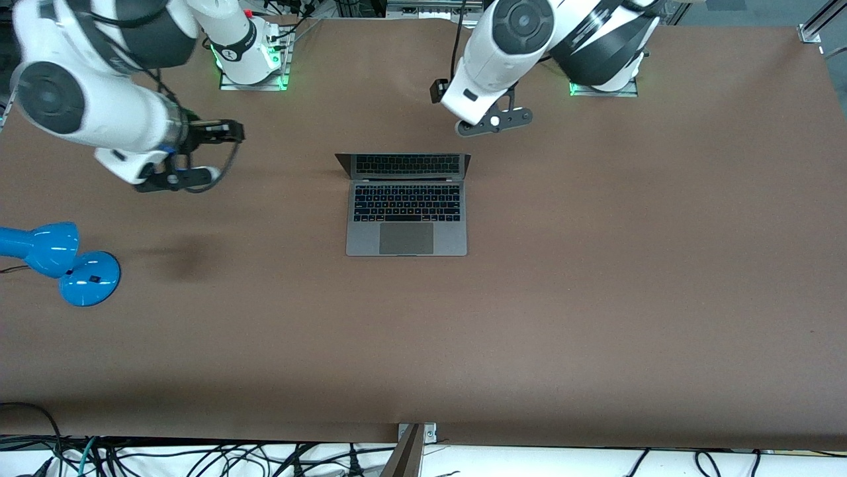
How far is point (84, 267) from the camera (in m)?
1.04
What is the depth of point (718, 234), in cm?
111.1
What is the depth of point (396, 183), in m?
1.15
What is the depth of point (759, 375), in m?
1.00
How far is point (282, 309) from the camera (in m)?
1.05
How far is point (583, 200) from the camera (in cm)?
114.1
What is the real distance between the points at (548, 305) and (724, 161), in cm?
64.8
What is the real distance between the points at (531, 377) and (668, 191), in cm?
62.0
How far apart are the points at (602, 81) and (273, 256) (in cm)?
85.0
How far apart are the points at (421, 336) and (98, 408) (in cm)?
74.7
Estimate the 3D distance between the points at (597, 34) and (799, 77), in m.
1.21
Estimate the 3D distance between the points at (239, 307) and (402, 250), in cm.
42.1
